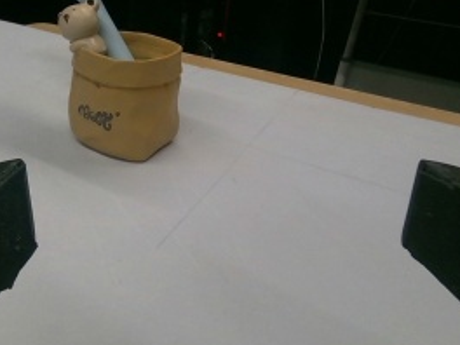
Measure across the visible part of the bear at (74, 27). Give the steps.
Real size ≈ 2.5 cm
Endpoints: (61, 30), (98, 24)
Size in the image = √((98 - 61)² + (30 - 24)²) = 37 px
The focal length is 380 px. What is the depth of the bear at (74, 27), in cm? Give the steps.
Depth = focal length · real size / size in the image = 380 · 2.5 / 37 = 25.7 cm
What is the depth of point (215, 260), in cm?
20.0
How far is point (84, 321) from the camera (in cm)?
16.6
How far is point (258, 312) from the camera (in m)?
0.174
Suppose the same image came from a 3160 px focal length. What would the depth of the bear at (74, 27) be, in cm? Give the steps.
Depth = focal length · real size / size in the image = 3160 · 2.5 / 37 = 213.5 cm
